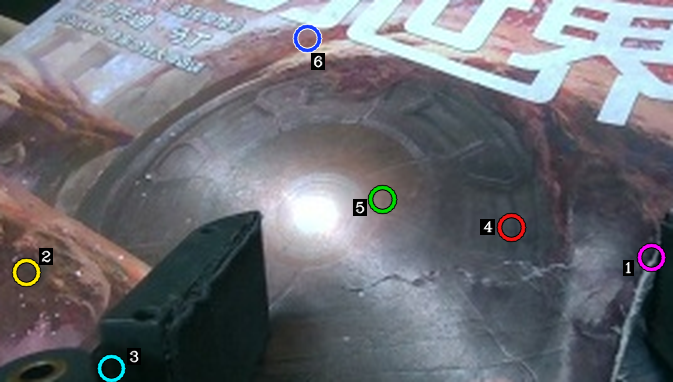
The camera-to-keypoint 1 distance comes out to 3.6 in.
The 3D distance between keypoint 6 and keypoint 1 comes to 3.9 in.
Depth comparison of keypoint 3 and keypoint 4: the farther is keypoint 4.
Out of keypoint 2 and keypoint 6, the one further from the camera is keypoint 6.
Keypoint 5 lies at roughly 4.5 in from the camera.
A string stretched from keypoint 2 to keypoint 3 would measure 2.7 in.
